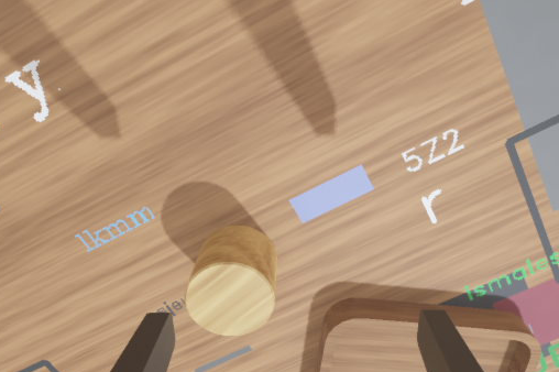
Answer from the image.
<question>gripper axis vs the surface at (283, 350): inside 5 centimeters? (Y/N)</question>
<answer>N</answer>
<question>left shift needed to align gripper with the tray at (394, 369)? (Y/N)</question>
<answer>N</answer>
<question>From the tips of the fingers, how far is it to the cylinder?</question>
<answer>4.1 centimeters away.</answer>
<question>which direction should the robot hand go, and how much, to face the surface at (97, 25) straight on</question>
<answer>7.2 centimeters to the left and 8.2 centimeters up in the end effector's frame.</answer>
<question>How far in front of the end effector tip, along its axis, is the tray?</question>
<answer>That'd be 5.9 centimeters.</answer>
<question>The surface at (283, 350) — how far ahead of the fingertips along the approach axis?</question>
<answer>6.1 centimeters from the fingertips.</answer>
